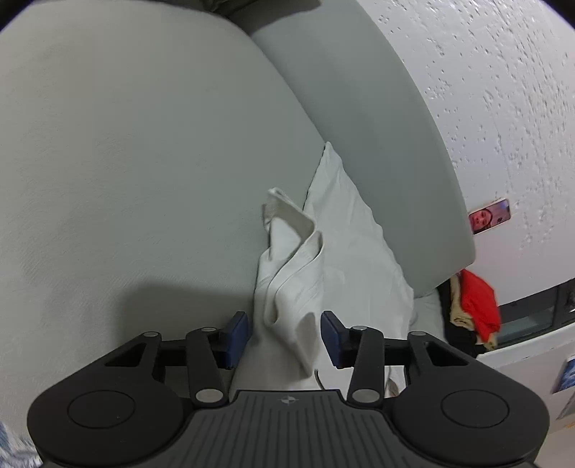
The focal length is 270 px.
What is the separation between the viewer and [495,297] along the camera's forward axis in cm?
66.7

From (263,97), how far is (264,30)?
23.6 centimetres

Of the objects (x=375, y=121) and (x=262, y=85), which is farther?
(x=375, y=121)

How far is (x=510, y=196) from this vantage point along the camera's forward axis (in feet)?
1.92

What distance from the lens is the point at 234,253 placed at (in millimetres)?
199

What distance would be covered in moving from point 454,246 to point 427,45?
531 mm

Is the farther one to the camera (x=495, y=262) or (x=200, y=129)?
(x=495, y=262)

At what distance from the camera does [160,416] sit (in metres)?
0.05

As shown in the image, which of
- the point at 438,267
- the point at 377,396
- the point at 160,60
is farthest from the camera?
the point at 438,267

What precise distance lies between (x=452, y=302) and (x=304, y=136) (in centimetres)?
60.6

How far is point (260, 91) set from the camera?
338mm

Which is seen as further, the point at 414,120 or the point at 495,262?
the point at 495,262

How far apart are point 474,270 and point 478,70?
0.64 metres

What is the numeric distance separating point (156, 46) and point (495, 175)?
32.24 inches

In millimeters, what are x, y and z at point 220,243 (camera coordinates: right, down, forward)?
(-51, -9, 191)

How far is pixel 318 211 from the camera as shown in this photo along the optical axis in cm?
35.1

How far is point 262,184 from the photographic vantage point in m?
0.27

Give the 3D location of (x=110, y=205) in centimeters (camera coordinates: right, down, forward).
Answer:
(-10.2, -2.8, 12.5)

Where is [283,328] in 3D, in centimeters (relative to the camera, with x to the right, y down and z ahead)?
(-0.4, 5.1, 18.2)

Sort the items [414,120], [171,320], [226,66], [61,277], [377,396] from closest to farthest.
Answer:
[377,396] < [61,277] < [171,320] < [226,66] < [414,120]

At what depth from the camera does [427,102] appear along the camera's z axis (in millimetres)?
538

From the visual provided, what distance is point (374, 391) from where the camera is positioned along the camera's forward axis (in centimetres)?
6.3

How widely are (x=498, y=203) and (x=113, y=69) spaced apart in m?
0.89
